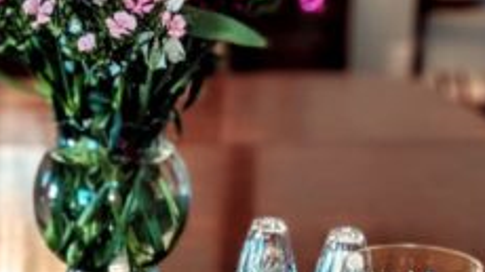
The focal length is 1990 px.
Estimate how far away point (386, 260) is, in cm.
115.7
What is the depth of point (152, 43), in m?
1.13
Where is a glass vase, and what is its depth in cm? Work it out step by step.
Location: (112, 211)
Edges: (47, 152), (163, 258)
Size in pixels = sqrt((163 - 47)^2 + (258 - 152)^2) = 157 px
True size: about 9.8 cm
Distance from the camera = focal length * true size / size in pixels = 1990 * 9.8 / 157 = 124.2 cm
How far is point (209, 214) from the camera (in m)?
1.46
